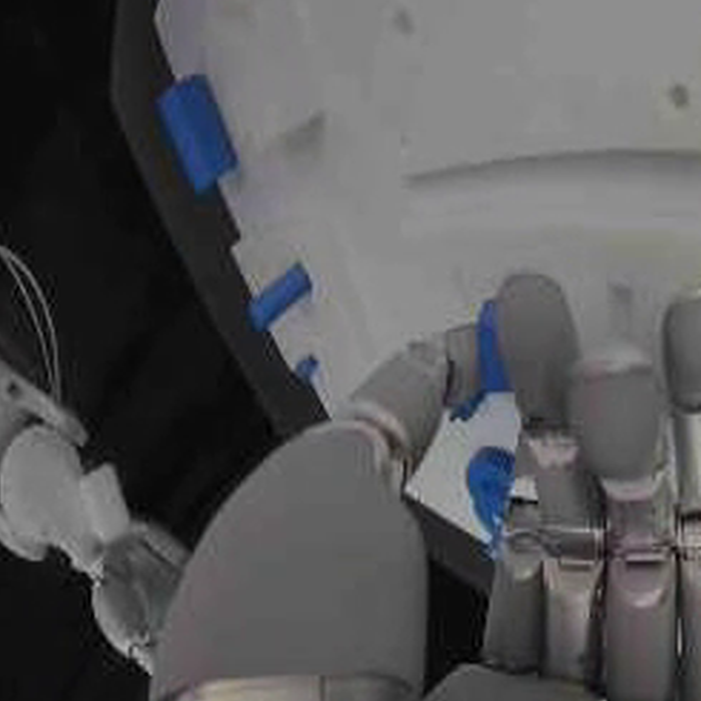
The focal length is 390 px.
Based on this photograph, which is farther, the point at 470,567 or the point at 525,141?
the point at 470,567

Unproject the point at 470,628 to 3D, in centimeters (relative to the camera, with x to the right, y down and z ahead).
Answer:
(18.7, 37.1, 56.4)

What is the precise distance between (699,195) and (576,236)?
37mm

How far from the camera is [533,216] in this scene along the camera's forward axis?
114 millimetres

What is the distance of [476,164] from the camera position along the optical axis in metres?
0.12

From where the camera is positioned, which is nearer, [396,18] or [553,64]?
[553,64]

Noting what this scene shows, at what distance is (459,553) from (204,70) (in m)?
0.38

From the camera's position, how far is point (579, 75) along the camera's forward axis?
8.1cm

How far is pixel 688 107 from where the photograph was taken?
0.06 meters

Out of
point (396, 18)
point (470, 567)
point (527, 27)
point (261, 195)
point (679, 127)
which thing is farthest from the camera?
point (470, 567)

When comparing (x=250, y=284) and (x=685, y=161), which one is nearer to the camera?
(x=685, y=161)

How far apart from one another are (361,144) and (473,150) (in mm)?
62

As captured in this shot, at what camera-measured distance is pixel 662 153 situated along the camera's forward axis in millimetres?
77

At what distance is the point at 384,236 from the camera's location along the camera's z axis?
0.591ft

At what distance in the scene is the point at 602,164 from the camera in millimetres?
91

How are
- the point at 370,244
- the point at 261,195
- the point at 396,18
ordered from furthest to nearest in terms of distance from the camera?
the point at 261,195
the point at 370,244
the point at 396,18

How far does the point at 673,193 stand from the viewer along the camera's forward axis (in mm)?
78

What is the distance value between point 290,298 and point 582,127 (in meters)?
0.17

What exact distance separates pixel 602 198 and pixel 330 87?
11.7 cm

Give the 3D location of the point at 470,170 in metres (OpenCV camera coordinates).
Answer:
(0.038, -0.051, 0.129)

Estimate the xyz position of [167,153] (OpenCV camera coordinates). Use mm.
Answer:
(-207, -175, 413)

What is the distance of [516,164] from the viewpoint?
0.11m

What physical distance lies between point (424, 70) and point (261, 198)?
16.6 cm
